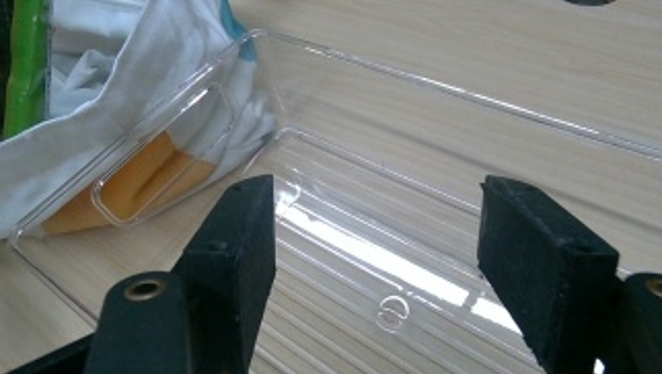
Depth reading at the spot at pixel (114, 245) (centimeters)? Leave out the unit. 26.6
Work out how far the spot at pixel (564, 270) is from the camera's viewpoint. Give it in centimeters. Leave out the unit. 7.0
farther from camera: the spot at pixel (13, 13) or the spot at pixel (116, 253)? spot at pixel (116, 253)
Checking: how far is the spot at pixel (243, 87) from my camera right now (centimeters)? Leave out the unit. 27.8
